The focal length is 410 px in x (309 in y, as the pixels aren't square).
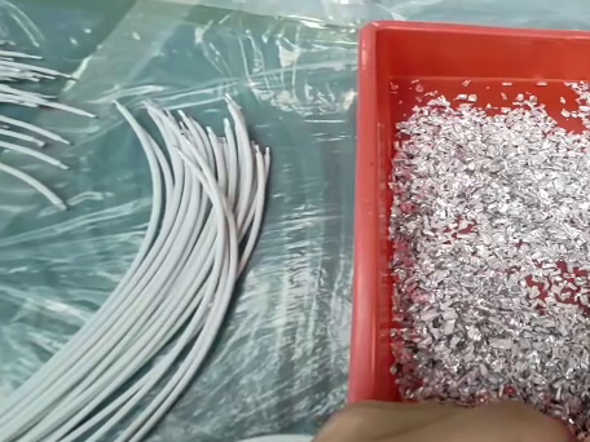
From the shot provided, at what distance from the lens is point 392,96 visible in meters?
0.314

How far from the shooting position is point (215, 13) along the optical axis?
1.274ft

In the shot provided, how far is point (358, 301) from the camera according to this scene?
20.4cm

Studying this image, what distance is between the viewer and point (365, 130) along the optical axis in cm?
23.9

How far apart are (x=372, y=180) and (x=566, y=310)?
0.158m

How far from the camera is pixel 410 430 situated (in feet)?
0.398

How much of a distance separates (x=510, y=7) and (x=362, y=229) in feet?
1.136

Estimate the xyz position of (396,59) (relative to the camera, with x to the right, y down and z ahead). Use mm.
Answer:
(67, -164, 301)

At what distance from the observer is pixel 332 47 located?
350 mm

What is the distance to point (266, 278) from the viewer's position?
0.925 ft

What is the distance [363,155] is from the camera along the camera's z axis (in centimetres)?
23.3

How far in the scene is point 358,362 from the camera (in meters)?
0.194

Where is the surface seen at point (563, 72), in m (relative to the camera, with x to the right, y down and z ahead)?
(0.210, -0.170, 0.281)

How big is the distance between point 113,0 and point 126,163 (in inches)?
7.99

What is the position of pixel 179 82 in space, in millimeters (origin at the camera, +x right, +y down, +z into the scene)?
(-79, -138, 363)
